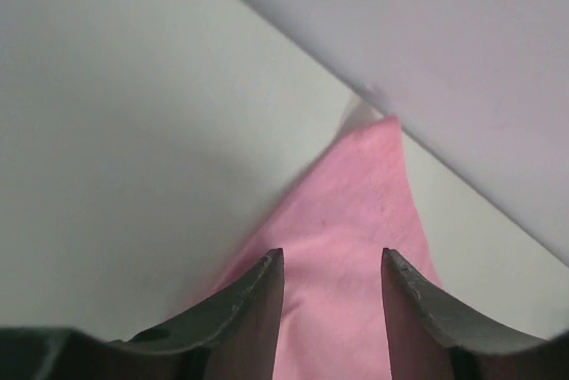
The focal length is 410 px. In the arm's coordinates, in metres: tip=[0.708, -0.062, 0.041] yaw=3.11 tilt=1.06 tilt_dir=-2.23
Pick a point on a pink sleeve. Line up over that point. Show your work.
Pink sleeve: at (354, 227)
Going straight down, the gripper lands at: (305, 252)
Offset right in the picture ≈ 0.028 m
Offset up in the picture ≈ 0.007 m
Picture right, in the arm's axes = (cos(yaw), sin(yaw)) = (cos(3.11), sin(3.11)) = (-1.000, 0.032)
Picture up, in the arm's axes = (-sin(yaw), cos(yaw)) = (-0.032, -1.000)
Move = offset right × picture right + offset up × picture up = 0.028 × (-1.000, 0.032) + 0.007 × (-0.032, -1.000) = (-0.028, -0.006) m
Target = tip + move = (0.708, -0.062) + (-0.028, -0.006) = (0.680, -0.068) m
Length of the move = √((-0.028)² + (-0.006)²) = 0.029 m
Already lined up (within 0.02 m)? 0.029 ≥ 0.02, so no
